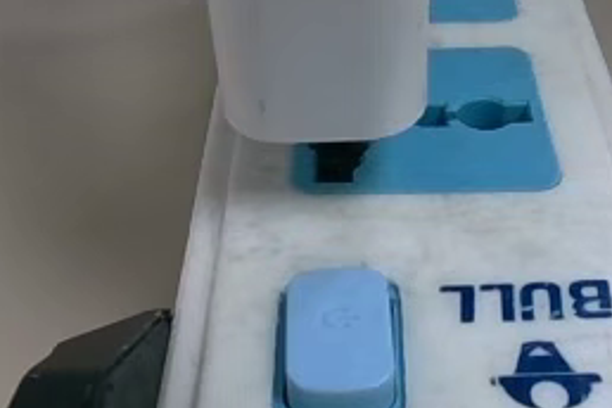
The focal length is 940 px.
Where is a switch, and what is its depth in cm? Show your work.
Pixel: (342, 340)
Opposite edges: (278, 346), (399, 346)
Apparent size = 399 − 278 = 121 px
Real size ≈ 1.2 cm
Distance = focal length × real size ÷ apparent size = 940 × 1.2 ÷ 121 = 9.3 cm
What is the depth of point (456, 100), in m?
0.12
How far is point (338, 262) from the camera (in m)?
0.10
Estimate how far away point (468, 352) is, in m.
0.09
